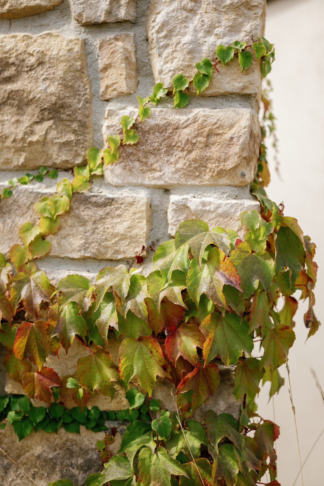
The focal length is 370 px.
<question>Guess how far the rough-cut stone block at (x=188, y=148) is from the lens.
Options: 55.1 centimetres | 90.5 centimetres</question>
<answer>90.5 centimetres</answer>
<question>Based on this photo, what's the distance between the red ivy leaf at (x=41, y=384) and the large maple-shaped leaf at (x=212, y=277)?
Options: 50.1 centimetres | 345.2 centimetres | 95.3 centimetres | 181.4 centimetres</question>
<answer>50.1 centimetres</answer>
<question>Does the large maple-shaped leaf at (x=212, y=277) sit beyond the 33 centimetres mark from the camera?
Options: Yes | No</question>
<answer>Yes</answer>
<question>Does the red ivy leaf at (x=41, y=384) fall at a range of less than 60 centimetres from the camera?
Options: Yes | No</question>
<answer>No</answer>
